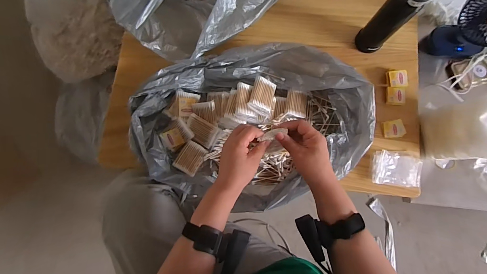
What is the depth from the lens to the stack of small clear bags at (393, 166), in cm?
58.8
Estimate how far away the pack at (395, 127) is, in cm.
61.1
